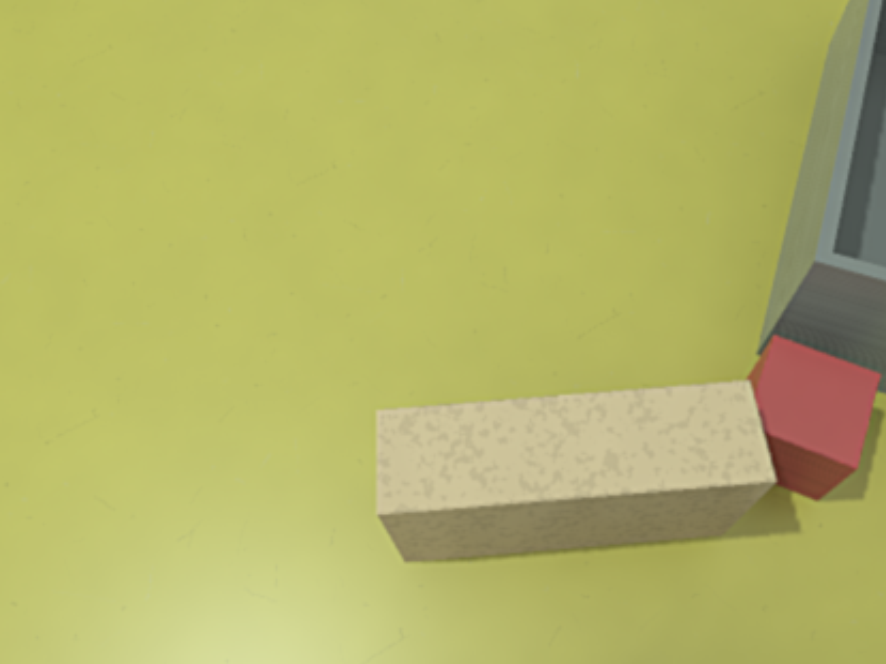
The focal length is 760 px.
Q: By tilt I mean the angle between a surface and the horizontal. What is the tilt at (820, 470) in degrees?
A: 90 degrees
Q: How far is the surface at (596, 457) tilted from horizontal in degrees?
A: 0 degrees
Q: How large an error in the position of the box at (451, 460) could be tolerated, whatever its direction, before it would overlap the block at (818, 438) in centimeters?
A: 0.5 cm
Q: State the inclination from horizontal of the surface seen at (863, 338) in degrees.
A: 90 degrees
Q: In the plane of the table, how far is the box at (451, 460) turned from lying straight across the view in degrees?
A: 3 degrees
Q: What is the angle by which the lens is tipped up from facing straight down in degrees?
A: 29 degrees
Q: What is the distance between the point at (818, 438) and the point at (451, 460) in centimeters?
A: 15.5 cm
